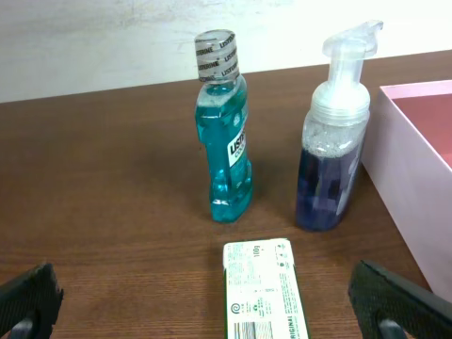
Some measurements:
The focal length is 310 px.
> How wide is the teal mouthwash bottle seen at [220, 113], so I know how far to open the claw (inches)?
Around 1.6 inches
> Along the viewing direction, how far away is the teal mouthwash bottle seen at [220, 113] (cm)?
Around 23.6 centimetres
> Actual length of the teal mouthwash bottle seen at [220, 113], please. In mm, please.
Around 176 millimetres
